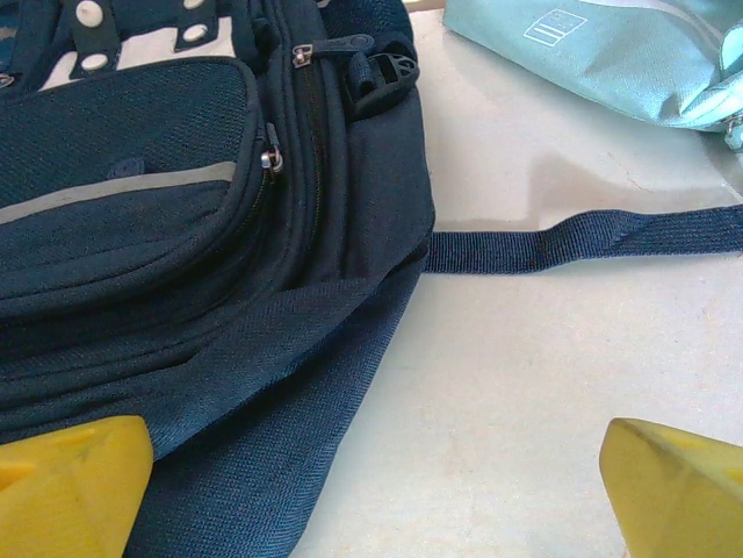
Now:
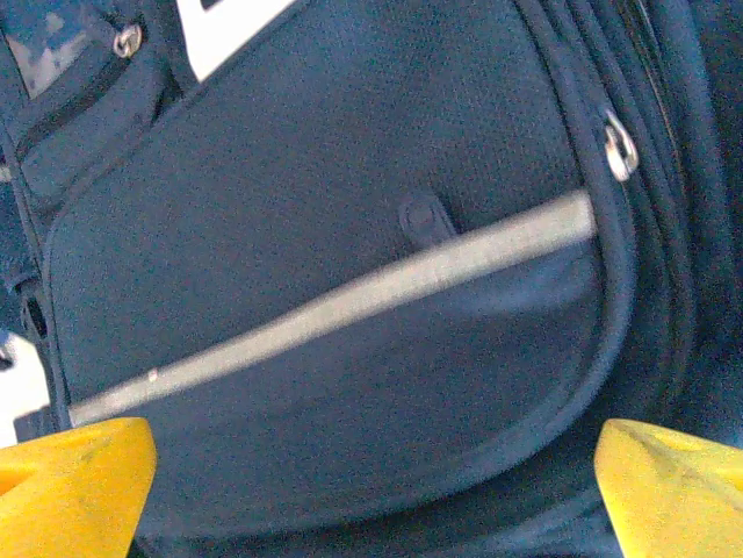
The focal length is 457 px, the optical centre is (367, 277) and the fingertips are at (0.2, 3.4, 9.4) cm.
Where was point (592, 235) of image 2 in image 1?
[226, 179]
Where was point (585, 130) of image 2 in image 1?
[249, 137]
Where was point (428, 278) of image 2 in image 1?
[110, 189]
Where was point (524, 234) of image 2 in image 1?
[183, 175]
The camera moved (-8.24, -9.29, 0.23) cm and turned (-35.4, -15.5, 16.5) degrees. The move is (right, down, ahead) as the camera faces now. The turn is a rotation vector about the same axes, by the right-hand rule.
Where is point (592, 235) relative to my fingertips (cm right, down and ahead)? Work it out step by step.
In image 1: (226, 179)
Lens distortion: small
Without the rotation = (226, 179) rotated by (35.4, 15.5, -16.5) degrees = (250, -144)
Shift in y = -144 − 235 = -379 px
Pixels from centre = -144 − 277 = -421 px
Depth = (focal length × move down − pixels from centre × move ahead) ÷ shift = (457 × (-9.29) − (-421) × 0.23) ÷ (-379) = (-4245.53 − (-96.83)) ÷ (-379) = -4148.7 ÷ (-379) = 10.9 cm
Right of the camera = (x − centre x) × depth ÷ focal length = (592 − 367) × 10.9 ÷ 457 = 5.4 cm
Down from the camera = (y − centre y) × depth ÷ focal length = (235 − 277) × 10.9 ÷ 457 = -1.0 cm
From the fingertips = (right, down, depth) − fingertips = (5.4, -1.0, 10.9) − (0.2, 3.4, 9.4) = (5.2, -4.4, 1.5) cm
Between the fingers? no
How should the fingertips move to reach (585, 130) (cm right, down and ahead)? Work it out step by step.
In image 1: (249, 137)
Lens distortion: small
Without the rotation = (249, 137) rotated by (35.4, 15.5, -16.5) degrees = (249, -235)
Shift in y = -235 − 130 = -365 px
Pixels from centre = -235 − 277 = -512 px
Depth = (focal length × move down − pixels from centre × move ahead) ÷ shift = (457 × (-9.29) − (-512) × 0.23) ÷ (-365) = (-4245.53 − (-117.76)) ÷ (-365) = -4127.77 ÷ (-365) = 11.3 cm
Right of the camera = (x − centre x) × depth ÷ focal length = (585 − 367) × 11.3 ÷ 457 = 5.4 cm
Down from the camera = (y − centre y) × depth ÷ focal length = (130 − 277) × 11.3 ÷ 457 = -3.6 cm
From the fingertips = (right, down, depth) − fingertips = (5.4, -3.6, 11.3) − (0.2, 3.4, 9.4) = (5.2, -7.0, 1.9) cm
Between the fingers? no
